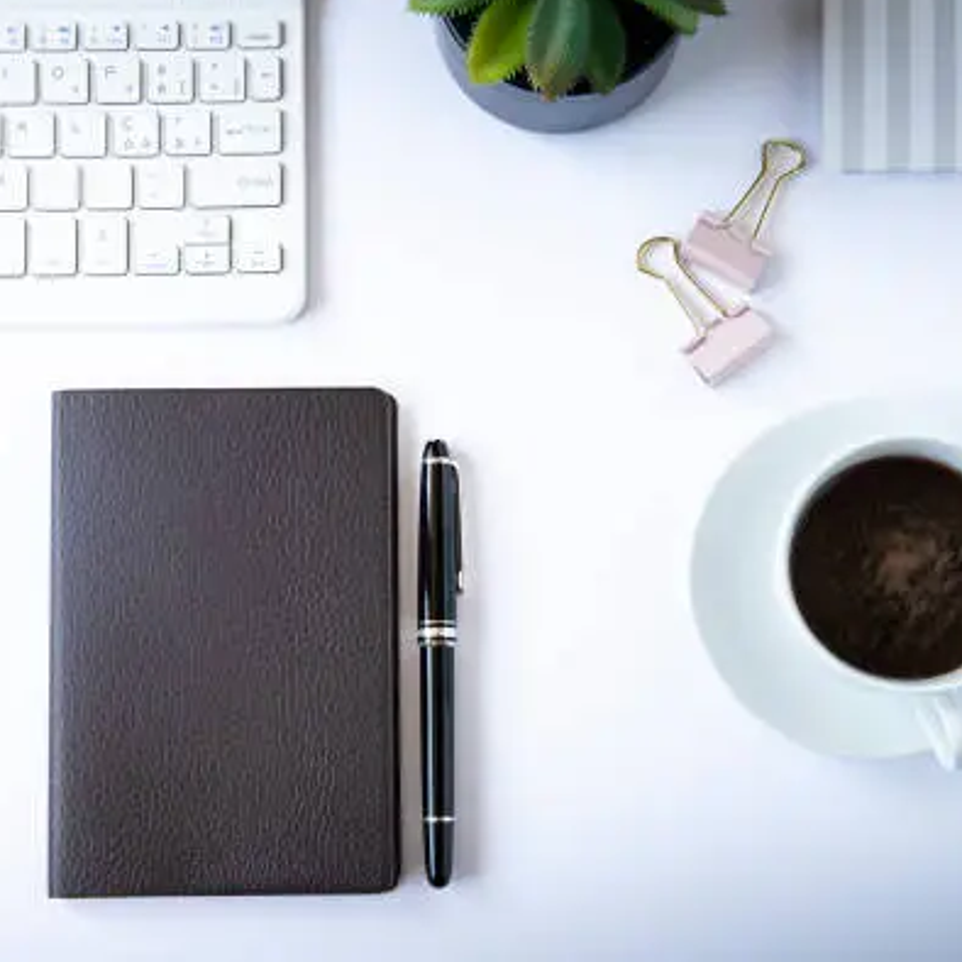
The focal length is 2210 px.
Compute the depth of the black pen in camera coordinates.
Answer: 72 cm
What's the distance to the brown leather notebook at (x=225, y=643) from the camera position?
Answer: 72 cm
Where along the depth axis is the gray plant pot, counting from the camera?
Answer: 71 cm
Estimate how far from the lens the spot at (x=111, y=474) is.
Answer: 72 cm
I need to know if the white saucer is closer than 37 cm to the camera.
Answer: nope
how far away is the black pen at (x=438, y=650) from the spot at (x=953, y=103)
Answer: 25 cm
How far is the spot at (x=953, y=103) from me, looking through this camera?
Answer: 73 cm
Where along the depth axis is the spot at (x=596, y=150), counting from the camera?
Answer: 74 cm
